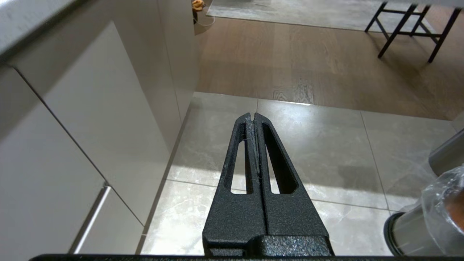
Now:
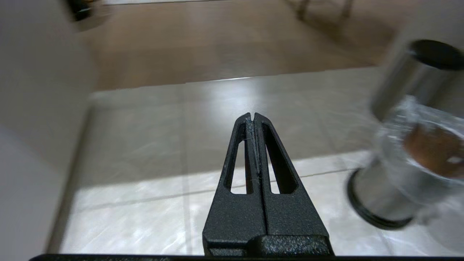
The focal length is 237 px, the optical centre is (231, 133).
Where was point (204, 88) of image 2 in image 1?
[276, 107]
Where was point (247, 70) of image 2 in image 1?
[317, 98]
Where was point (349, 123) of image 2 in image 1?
[404, 169]
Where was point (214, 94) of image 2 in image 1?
[284, 114]
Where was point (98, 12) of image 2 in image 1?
[201, 21]
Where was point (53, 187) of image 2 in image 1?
[164, 161]
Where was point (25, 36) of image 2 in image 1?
[174, 55]
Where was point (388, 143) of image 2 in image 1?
[433, 198]
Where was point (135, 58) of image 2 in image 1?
[224, 69]
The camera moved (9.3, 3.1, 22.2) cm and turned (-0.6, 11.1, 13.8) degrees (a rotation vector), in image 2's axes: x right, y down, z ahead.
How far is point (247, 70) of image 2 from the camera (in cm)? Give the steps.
Match in image 1: (317, 98)
Lens distortion: small
With the camera's turn undone = (317, 98) rotated by (0.6, -11.1, -13.8) degrees = (258, 84)
Disparity in y = 84 - 70 = 14 px
Pixels from centre = 84 - 133 = -49 px
Depth = (focal length * move down - pixels from centre * move ahead) / disparity = (237 * 3.1 - (-49) * 22.2) / 14 = (734.7 - (-1087.8)) / 14 = 1822.5 / 14 = 130.2 cm
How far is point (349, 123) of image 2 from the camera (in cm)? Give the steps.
Match in image 1: (404, 169)
Lens distortion: small
With the camera's turn undone = (404, 169) rotated by (0.6, -11.1, -13.8) degrees = (345, 130)
Disparity in y = 130 - 123 = 7 px, too small to triangulate
Depth by eye: about 106.8 cm
